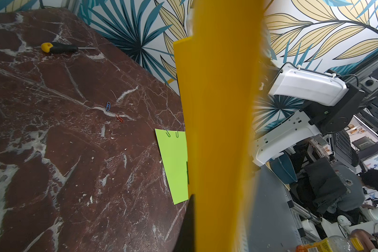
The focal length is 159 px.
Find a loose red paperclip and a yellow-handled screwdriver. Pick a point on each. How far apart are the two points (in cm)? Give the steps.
Loose red paperclip: at (119, 118), depth ≈ 44.2 cm
Yellow-handled screwdriver: at (59, 47), depth ≈ 41.9 cm
Gap in the image plane ≈ 23.1 cm
Depth gap = 44.2 - 41.9 = 2.3 cm
Straight-line distance = √(gap in the image plane² + depth gap²) = √(23.1² + 2.3²) = 23.2 cm
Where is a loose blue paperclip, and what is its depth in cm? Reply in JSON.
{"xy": [108, 106], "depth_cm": 44.1}
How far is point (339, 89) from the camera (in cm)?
34.4
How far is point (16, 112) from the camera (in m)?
0.295
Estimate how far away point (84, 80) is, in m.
0.438
